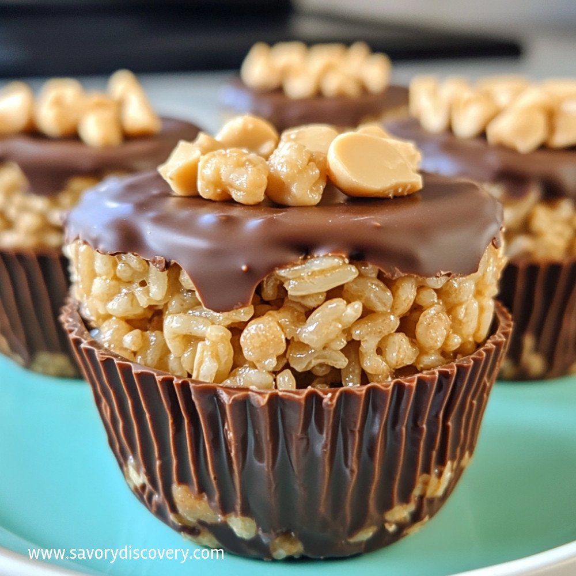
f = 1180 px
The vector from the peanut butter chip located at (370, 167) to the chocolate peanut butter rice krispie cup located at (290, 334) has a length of 3 cm.
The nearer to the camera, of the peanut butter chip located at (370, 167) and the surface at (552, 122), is the peanut butter chip located at (370, 167).
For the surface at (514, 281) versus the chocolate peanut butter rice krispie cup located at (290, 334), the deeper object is the surface at (514, 281).
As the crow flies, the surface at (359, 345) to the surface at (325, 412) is 1 cm.
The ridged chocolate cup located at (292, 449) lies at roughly 17 cm from the camera.
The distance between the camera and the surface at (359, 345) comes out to 17 cm.
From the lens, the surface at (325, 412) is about 17 cm away.
